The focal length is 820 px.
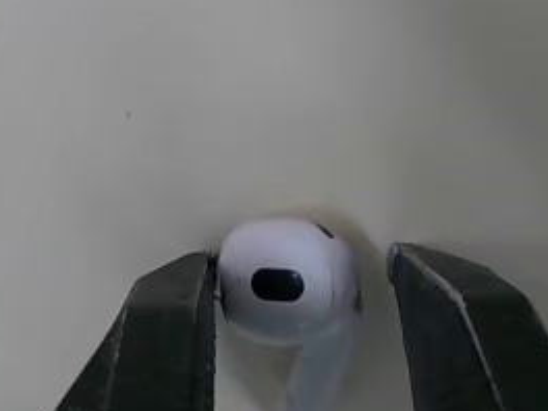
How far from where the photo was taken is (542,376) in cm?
7.0

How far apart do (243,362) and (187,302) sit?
2.8cm

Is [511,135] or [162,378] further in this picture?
[511,135]

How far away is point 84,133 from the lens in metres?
0.103

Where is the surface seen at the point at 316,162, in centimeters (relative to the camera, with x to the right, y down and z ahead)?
(0.5, -0.5, 10.2)

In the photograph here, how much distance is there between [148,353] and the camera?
0.242 ft

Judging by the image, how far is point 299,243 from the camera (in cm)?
9.4

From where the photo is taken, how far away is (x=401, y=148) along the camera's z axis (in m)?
0.100

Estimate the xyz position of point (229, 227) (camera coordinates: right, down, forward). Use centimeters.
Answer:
(-0.6, 0.3, 10.5)

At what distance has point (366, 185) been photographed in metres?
0.102

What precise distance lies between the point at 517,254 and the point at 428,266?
22 mm

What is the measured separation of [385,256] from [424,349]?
0.020 m

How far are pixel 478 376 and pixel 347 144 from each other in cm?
3.8

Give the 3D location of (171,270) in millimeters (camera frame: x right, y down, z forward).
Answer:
(-11, 7, 85)

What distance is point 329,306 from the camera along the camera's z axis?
0.310ft

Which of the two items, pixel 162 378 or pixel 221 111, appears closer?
pixel 162 378

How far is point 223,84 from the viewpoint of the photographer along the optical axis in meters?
0.099

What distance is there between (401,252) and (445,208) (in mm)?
13

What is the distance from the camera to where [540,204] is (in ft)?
0.330

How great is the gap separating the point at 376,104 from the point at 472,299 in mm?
30
